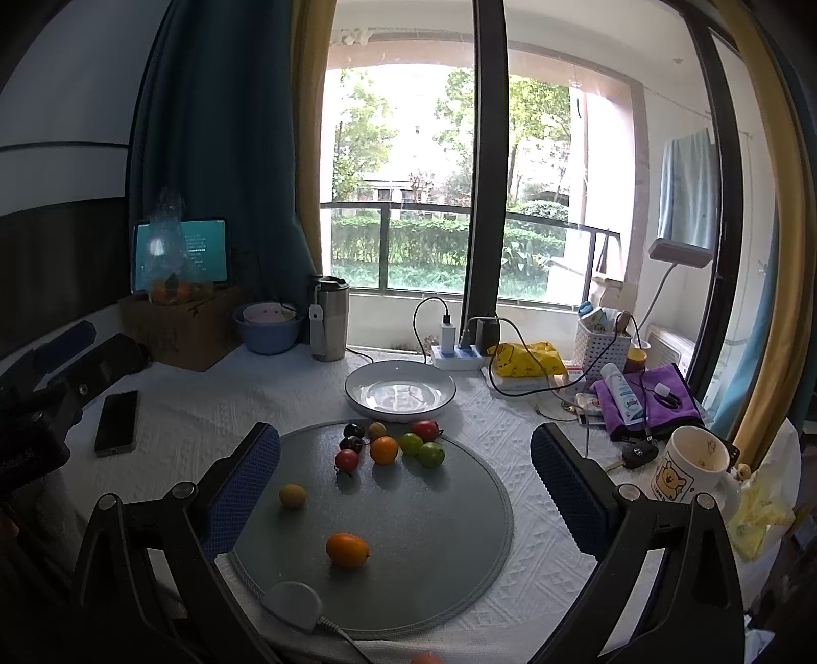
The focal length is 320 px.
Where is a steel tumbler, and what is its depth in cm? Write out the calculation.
Pixel: (329, 318)
Edge pixels: (309, 317), (348, 319)
Apparent size = √((348 − 309)² + (319 − 317)²) = 39 px
Real size ≈ 7.8 cm
Depth = focal length × real size ÷ apparent size = 320 × 7.8 ÷ 39 = 64.0 cm
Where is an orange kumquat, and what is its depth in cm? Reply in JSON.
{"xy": [346, 549], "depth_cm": 21.4}
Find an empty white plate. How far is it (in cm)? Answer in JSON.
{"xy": [400, 389], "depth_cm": 53.0}
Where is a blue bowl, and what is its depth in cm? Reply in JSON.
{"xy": [266, 330], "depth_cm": 57.8}
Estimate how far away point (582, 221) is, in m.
1.937
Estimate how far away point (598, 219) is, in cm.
186.9
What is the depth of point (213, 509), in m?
0.061
